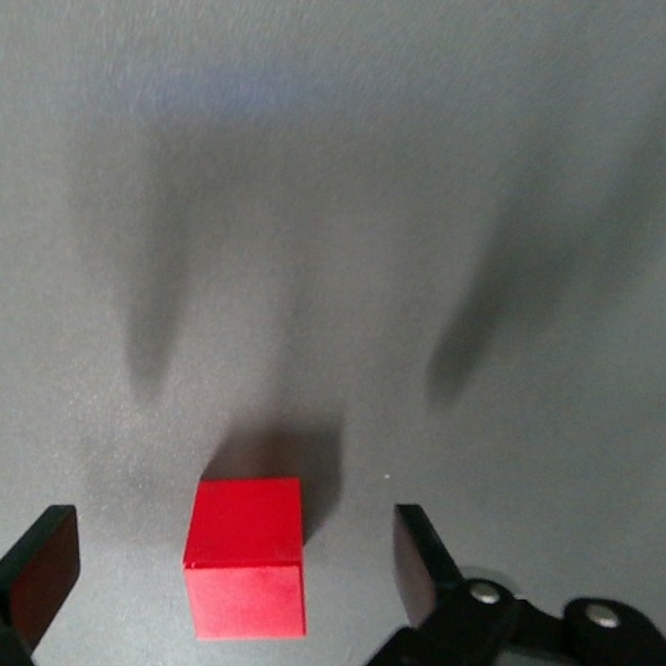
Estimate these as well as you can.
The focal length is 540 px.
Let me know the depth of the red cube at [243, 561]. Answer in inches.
About 6.0 inches from the camera.
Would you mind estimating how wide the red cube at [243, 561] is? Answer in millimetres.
About 34 millimetres across.
